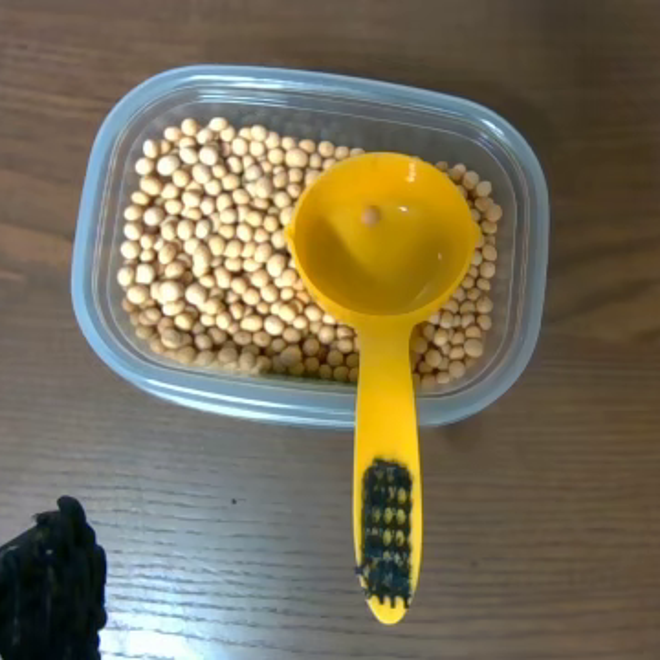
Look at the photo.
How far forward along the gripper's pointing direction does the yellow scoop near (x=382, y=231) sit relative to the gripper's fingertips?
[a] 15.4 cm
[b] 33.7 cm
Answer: a
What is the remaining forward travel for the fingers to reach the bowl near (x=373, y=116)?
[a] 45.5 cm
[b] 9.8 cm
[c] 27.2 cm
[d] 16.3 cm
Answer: d
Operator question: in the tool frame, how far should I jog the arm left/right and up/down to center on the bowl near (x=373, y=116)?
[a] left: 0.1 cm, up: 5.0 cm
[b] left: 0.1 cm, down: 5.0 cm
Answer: a
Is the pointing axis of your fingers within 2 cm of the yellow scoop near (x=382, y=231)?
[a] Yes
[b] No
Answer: a
